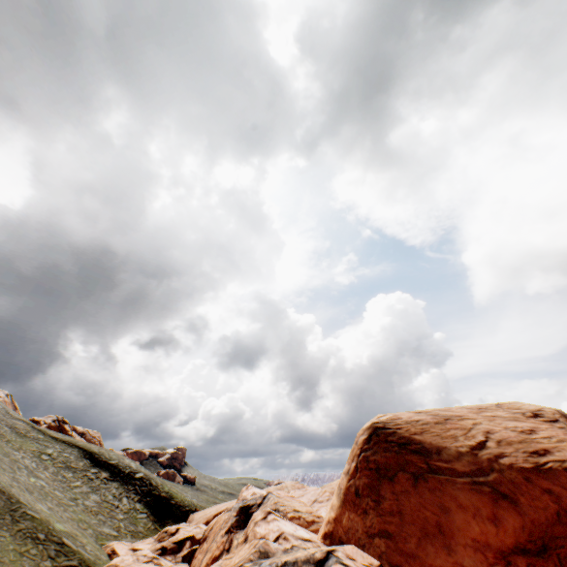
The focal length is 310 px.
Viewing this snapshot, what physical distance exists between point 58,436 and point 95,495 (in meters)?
15.4

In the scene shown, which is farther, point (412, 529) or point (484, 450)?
point (484, 450)

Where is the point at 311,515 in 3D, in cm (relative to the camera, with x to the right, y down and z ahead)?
(192, 1574, 2080)

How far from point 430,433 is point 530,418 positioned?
198 inches

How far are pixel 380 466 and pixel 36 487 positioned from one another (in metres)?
98.0

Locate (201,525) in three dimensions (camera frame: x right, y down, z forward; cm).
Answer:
(-783, 2326, 2945)

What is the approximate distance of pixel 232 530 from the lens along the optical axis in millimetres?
21196

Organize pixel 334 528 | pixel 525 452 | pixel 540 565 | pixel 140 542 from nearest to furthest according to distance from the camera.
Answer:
pixel 540 565 → pixel 525 452 → pixel 334 528 → pixel 140 542

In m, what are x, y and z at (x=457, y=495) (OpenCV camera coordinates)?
(5.59, 6.83, 9.83)

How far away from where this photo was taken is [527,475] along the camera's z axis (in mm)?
9829

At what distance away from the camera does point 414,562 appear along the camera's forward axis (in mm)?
9516

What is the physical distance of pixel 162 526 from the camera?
39219mm

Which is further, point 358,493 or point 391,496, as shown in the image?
point 358,493

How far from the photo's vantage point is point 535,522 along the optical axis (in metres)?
9.04

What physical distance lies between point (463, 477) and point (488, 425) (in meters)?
3.42

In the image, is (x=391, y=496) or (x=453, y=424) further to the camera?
(x=453, y=424)

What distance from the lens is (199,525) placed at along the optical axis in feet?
96.6

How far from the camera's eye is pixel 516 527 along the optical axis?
9.04 meters

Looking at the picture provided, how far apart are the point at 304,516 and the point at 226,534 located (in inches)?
221

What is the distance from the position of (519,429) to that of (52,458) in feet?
172

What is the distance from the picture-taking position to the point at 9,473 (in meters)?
52.4

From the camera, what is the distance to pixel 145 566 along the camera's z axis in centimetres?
1687

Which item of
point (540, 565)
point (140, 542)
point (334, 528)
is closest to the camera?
point (540, 565)
